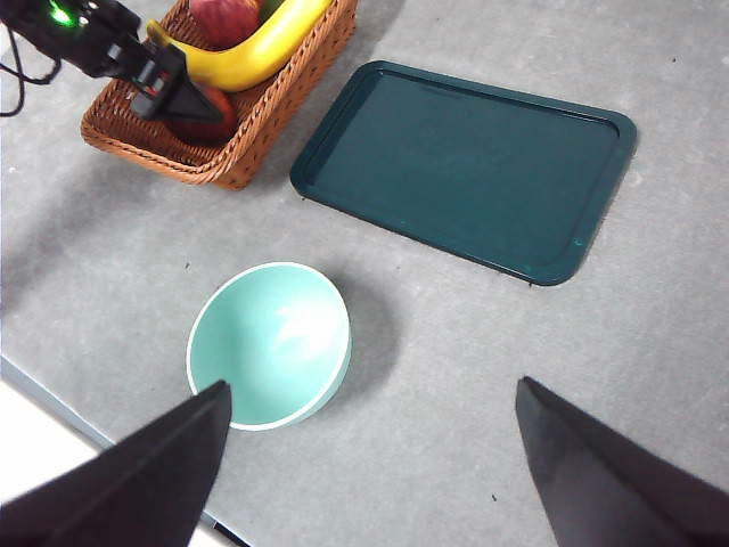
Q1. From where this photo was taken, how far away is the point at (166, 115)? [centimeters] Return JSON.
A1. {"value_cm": 47.0}

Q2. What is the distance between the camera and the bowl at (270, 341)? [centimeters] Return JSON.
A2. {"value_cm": 40.9}

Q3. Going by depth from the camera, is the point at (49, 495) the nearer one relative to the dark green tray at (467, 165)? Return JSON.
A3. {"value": true}

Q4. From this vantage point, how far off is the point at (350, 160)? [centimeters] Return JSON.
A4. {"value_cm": 47.3}

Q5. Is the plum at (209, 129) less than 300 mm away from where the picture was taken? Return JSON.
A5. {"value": false}

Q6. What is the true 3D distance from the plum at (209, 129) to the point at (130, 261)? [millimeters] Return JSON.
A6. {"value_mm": 146}

